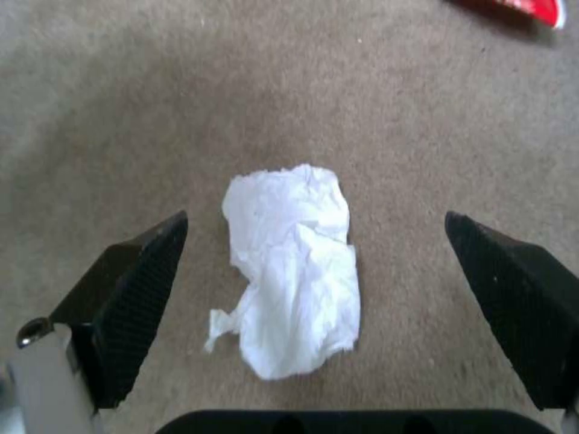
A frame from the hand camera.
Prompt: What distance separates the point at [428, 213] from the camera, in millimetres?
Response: It's roughly 179 millimetres from the lens.

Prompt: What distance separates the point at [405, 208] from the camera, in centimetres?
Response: About 18.0 centimetres from the camera.

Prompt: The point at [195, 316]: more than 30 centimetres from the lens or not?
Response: nope

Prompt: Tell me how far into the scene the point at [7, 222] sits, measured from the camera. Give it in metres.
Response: Around 0.200 metres.

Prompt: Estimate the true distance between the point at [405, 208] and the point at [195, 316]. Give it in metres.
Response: My estimate is 0.132 metres.

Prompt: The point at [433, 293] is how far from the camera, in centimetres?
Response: 16.1 centimetres.

